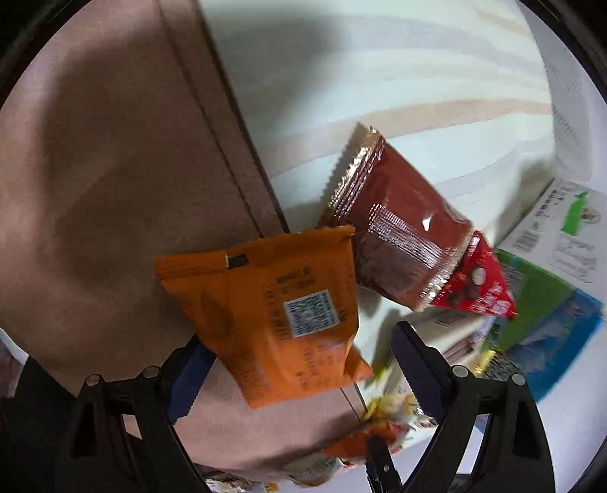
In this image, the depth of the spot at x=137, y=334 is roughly 4.0in.
